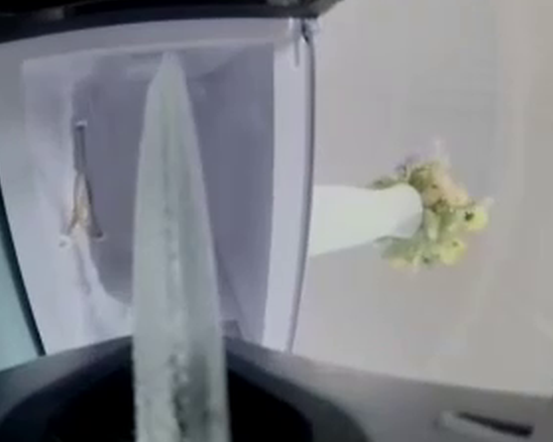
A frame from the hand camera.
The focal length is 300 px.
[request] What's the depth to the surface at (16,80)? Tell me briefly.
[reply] Roughly 12.7 centimeters from the viewpoint.
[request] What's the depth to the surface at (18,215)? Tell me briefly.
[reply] Roughly 15.8 centimeters from the viewpoint.
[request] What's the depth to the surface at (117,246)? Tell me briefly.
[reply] Roughly 38.9 centimeters from the viewpoint.
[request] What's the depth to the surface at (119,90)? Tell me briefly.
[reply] Roughly 35.8 centimeters from the viewpoint.
